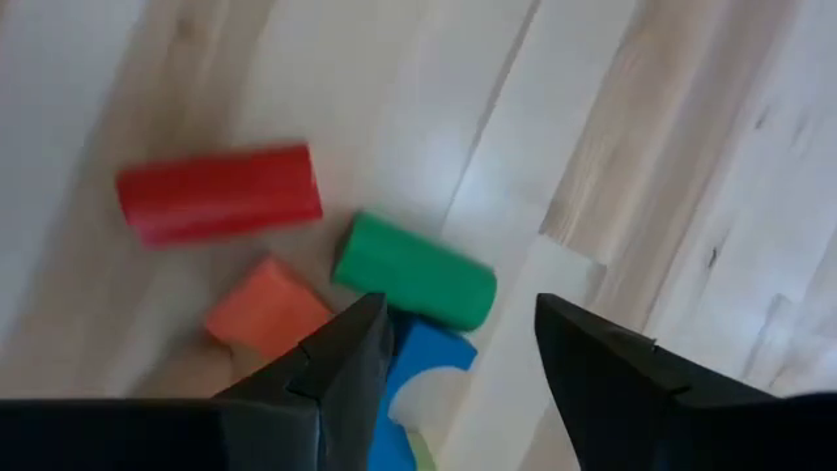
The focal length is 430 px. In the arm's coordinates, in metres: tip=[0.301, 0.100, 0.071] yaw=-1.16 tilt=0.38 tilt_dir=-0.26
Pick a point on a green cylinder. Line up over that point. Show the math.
Green cylinder: pixel (437, 285)
Where the gripper would land: (421, 281)
Gap right in the picture ~ 0.006 m
Gap up in the picture ~ -0.001 m
Picture right, in the arm's axes = (cos(yaw), sin(yaw)) = (cos(-1.16), sin(-1.16)) = (0.399, -0.917)
Picture up, in the arm's axes = (-sin(yaw), cos(yaw)) = (0.917, 0.399)
Move = gap right * picture right + gap up * picture up = 0.006 * (0.399, -0.917) + (-0.001) * (0.917, 0.399) = (0.001, -0.006) m
Goal = tip + move = (0.301, 0.100) + (0.001, -0.006) = (0.302, 0.094) m
Distance to move = sqrt(0.001**2 + (-0.006)**2) = 0.006 m
Lined up already (within 0.02 m)? 0.006 < 0.02, so yes
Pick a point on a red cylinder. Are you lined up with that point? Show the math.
Red cylinder: pixel (207, 196)
Where the gripper would land: (421, 281)
Gap right in the picture ~ -0.072 m
Gap up in the picture ~ 0.032 m
Picture right, in the arm's axes = (cos(yaw), sin(yaw)) = (cos(-1.16), sin(-1.16)) = (0.399, -0.917)
Picture up, in the arm's axes = (-sin(yaw), cos(yaw)) = (0.917, 0.399)
Move = gap right * picture right + gap up * picture up = -0.072 * (0.399, -0.917) + 0.032 * (0.917, 0.399) = (0.001, 0.079) m
Goal = tip + move = (0.301, 0.100) + (0.001, 0.079) = (0.302, 0.179) m
Distance to move = sqrt(0.001**2 + 0.079**2) = 0.079 m
Lined up (within 0.02 m)? 0.079 >= 0.02, so no
